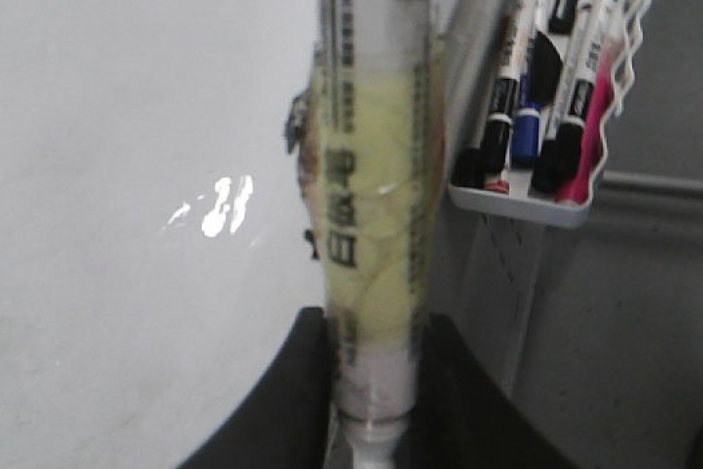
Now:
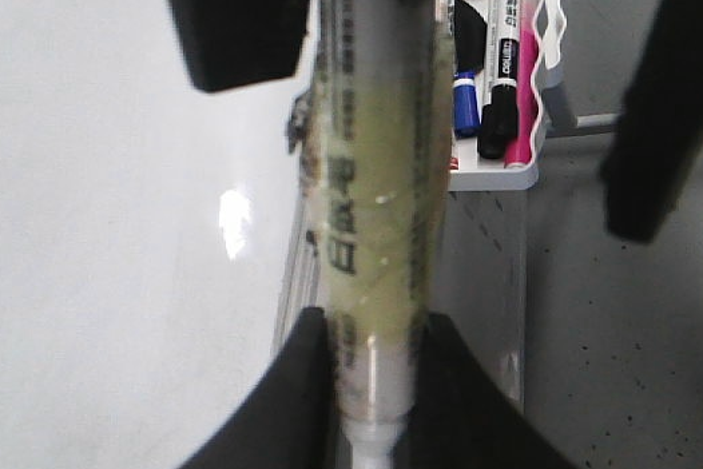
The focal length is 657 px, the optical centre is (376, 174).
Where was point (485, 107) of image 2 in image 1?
[548, 141]
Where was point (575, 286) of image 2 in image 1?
[565, 331]
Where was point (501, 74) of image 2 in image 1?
[572, 113]
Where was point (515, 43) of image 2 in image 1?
[590, 86]
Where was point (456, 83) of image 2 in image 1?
[521, 112]
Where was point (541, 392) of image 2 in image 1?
hidden
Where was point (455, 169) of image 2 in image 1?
[503, 193]
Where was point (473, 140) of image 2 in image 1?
[529, 171]
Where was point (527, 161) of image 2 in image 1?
[581, 201]
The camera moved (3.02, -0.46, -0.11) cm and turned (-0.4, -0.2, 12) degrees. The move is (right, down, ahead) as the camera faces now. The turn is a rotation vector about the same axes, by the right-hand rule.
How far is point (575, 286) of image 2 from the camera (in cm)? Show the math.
Match in image 1: (565, 331)
Lens distortion: small
With the camera's turn undone = (565, 331) rotated by (0.4, 0.2, -12) degrees = (595, 283)
Parallax in x = 595 - 575 = 20 px
Pixels from centre = 595 - 376 = 219 px
Depth = (focal length · move right - pixels from centre · move ahead) / parallax = (657 · 3.02 - 219 · (-0.11)) / 20 = (1984.14 - (-24.09)) / 20 = 2008.23 / 20 = 100.4 cm
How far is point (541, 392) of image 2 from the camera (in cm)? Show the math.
Match in image 1: hidden, so can't triangulate
Depth ≈ 96.9 cm
